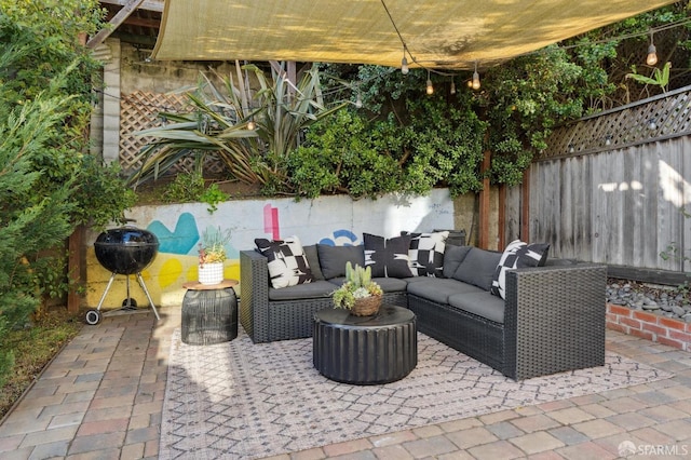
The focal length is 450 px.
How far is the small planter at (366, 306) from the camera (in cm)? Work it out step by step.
Edges: (349, 309), (382, 302)
True span ≈ 22.0 cm
Apparent span = √((382 - 349)² + (309 - 302)²) = 34 px
Distance = focal length × true span / apparent span = 450 × 22.0 / 34 = 291.2 cm
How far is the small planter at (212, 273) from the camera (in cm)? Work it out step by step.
Edges: (198, 273), (223, 273)
True span ≈ 22.1 cm
Apparent span = 223 - 198 = 25 px
Distance = focal length × true span / apparent span = 450 × 22.1 / 25 = 397.8 cm
